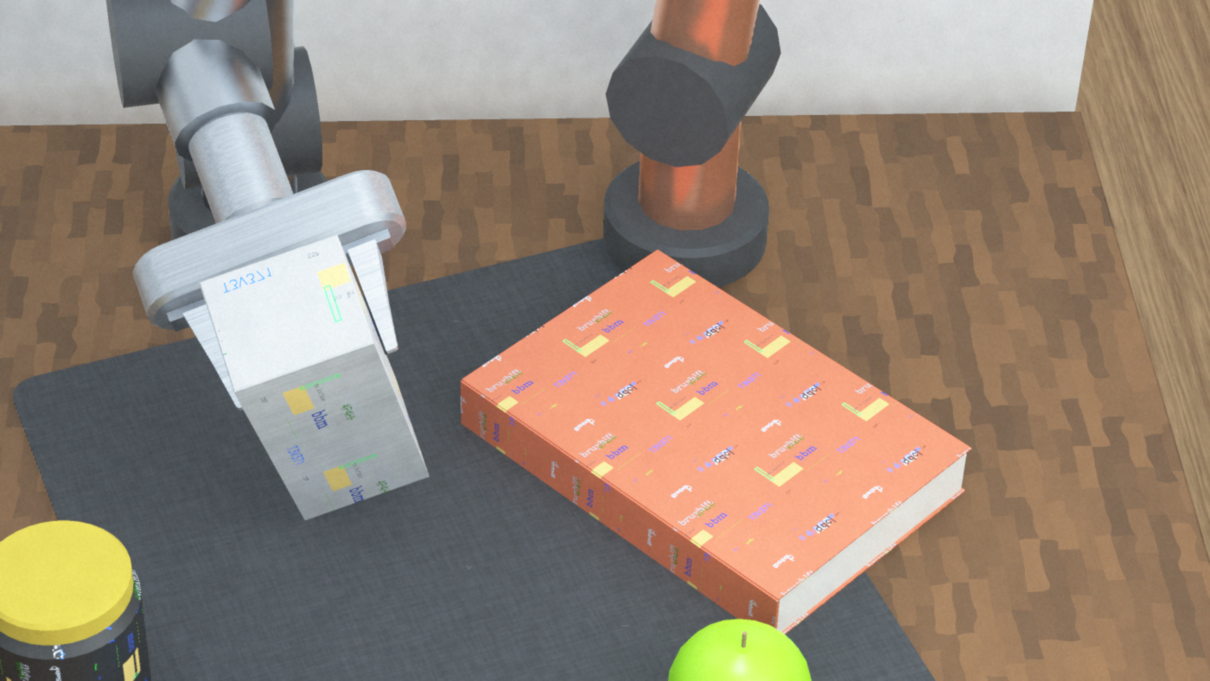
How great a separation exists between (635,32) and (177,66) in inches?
17.80

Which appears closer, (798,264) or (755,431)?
(755,431)

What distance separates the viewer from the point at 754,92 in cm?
177.0

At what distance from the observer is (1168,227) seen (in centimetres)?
314.7

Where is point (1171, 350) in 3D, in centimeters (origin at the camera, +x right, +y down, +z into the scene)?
(58.0, 1.0, 300.0)

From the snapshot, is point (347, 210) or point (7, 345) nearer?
point (347, 210)

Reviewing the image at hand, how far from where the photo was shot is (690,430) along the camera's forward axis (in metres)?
1.69

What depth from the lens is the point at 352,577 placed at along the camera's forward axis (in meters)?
1.64

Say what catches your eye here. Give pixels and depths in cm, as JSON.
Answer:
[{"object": "box", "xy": [314, 377], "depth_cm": 147.9}]

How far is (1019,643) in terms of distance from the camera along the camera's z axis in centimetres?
162.2

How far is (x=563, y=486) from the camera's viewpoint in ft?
5.54

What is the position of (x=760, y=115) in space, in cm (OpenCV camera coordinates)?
(10.8, -15.7, 203.9)

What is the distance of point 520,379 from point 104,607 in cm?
33.2

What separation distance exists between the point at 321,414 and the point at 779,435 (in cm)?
29.8

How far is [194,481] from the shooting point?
169.6 cm

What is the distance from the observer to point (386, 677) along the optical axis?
62.51 inches

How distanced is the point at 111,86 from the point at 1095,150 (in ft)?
5.02

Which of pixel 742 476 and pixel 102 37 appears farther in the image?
pixel 102 37
